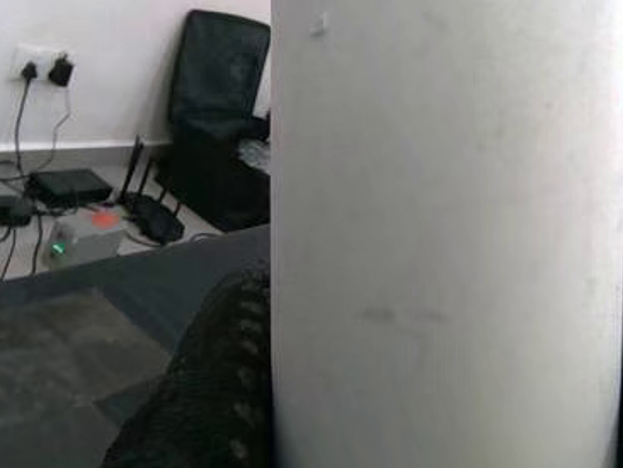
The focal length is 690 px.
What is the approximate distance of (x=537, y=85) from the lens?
0.182 feet

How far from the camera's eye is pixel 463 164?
5.5cm

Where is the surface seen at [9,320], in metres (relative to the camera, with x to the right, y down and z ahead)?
(-0.118, 0.034, 0.281)

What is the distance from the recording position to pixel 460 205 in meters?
0.055

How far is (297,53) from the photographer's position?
6.2 cm

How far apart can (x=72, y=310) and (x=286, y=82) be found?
0.264 metres

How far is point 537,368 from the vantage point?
0.186ft

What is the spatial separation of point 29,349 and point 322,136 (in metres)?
0.245

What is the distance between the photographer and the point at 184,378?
0.221 feet

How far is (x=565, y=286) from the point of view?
0.058 meters

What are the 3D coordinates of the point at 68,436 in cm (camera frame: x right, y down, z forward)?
(-8.5, 7.1, 24.8)

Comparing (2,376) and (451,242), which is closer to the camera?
(451,242)

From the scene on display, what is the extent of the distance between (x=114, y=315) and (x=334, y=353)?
272 millimetres

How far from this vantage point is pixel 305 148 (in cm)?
6.2

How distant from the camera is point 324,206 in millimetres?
60

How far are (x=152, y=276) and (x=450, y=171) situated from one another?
315mm

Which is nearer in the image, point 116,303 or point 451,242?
point 451,242

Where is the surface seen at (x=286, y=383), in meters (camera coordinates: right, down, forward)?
(-0.002, 0.014, 0.065)

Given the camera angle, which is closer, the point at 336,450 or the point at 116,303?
the point at 336,450
